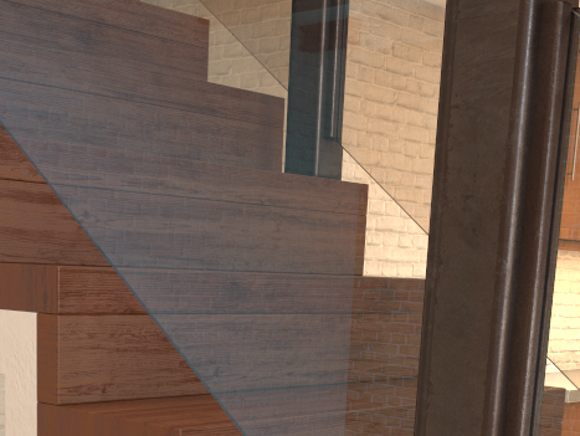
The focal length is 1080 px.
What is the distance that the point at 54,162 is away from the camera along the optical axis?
5.19ft

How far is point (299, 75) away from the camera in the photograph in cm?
129

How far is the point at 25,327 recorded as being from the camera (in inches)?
60.6

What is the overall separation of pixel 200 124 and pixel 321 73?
0.19 m

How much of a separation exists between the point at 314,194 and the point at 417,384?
26 cm

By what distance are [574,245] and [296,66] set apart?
0.40 metres

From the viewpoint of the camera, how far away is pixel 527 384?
1048 mm

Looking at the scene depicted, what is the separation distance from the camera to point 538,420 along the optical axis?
1050 millimetres

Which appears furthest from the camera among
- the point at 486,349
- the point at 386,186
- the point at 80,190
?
the point at 80,190

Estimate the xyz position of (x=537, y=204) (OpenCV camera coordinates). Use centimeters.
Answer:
(23, -1, 106)

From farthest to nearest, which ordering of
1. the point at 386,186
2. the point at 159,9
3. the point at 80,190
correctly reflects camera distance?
the point at 80,190, the point at 159,9, the point at 386,186

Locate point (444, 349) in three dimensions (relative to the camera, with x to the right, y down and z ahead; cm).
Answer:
(15, 13, 108)

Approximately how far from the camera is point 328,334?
1233 millimetres

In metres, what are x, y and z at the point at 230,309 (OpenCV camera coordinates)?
(-0.07, 0.11, 1.34)

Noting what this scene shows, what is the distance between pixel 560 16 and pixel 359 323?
358 millimetres

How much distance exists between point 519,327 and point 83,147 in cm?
72

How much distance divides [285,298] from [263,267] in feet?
0.16

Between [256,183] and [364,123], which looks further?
[256,183]

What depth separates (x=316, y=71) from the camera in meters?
1.27

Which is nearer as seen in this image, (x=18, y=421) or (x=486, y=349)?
(x=486, y=349)

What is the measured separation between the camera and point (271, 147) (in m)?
1.31

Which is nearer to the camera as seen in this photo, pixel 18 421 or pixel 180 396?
pixel 18 421

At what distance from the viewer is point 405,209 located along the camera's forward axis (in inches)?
46.3
